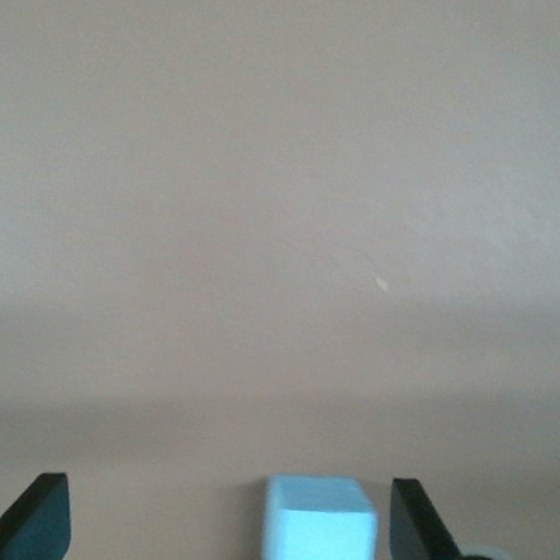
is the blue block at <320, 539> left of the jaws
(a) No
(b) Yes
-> (a) No
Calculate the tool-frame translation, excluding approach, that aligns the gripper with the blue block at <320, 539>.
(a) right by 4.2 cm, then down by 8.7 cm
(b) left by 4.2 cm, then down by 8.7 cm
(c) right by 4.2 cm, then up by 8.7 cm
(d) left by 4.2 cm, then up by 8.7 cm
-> (a) right by 4.2 cm, then down by 8.7 cm
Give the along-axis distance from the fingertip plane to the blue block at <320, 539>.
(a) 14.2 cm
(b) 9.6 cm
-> (a) 14.2 cm
